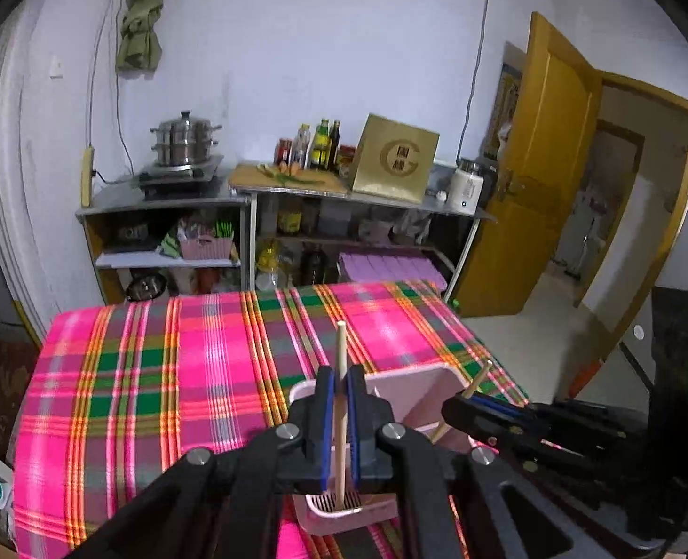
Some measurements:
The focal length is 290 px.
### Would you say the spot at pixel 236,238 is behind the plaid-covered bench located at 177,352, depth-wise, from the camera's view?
yep

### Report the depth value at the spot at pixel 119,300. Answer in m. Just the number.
1.121

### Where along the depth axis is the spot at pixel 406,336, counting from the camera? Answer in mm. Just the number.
473

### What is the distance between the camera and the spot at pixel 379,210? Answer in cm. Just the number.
154.2

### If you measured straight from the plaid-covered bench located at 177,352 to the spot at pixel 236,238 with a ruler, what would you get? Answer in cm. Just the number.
82.0

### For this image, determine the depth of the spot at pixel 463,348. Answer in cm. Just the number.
46.7

